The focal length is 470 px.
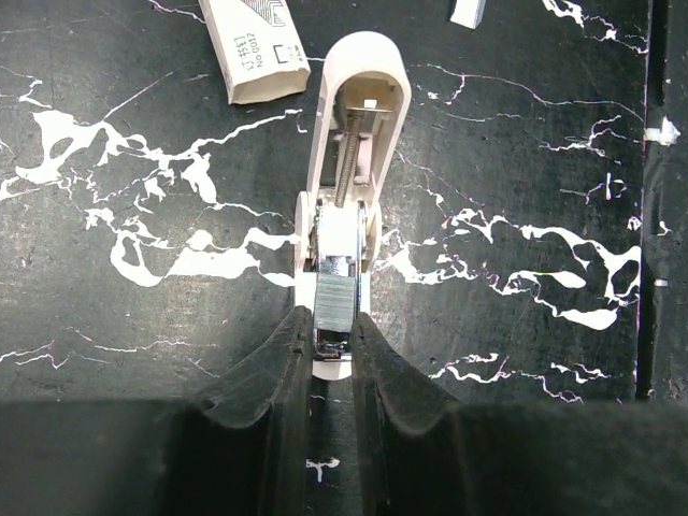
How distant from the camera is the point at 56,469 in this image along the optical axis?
3.0cm

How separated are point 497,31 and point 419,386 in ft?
0.593

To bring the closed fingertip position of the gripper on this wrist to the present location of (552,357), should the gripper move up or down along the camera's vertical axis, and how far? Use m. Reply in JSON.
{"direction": "down", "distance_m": 0.022}

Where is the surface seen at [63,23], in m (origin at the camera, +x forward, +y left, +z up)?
(0.171, 0.104, 0.088)

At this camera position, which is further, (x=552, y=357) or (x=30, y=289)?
(x=552, y=357)

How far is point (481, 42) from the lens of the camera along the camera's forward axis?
0.670 feet

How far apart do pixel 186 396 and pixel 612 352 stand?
173mm

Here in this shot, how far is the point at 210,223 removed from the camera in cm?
17.2

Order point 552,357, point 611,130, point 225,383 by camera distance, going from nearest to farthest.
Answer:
point 225,383 < point 552,357 < point 611,130

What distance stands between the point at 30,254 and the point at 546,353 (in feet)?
0.651

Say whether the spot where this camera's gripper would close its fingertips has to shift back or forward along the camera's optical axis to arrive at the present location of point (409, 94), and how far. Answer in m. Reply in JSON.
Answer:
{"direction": "back", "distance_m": 0.032}

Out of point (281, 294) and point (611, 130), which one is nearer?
point (281, 294)

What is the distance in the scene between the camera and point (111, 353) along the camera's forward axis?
0.159m

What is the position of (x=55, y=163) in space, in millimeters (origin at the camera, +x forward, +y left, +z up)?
(164, 103, 34)

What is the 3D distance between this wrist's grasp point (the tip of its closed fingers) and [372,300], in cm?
3.4

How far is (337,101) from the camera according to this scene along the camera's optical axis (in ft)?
0.397

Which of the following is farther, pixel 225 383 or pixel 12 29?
pixel 12 29

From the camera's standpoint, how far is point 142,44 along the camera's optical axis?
0.575 feet

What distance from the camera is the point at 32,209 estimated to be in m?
0.160

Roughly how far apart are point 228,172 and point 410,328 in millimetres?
92

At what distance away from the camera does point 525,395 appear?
18.6 cm

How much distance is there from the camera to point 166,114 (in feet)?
0.570

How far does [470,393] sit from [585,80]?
0.494 ft

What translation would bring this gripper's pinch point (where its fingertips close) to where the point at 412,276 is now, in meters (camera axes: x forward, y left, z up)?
(0.035, -0.031, 0.012)

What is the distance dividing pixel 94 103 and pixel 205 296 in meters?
0.082

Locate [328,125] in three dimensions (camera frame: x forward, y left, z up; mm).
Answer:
(126, 4, 36)

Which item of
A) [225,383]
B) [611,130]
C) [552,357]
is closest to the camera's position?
[225,383]
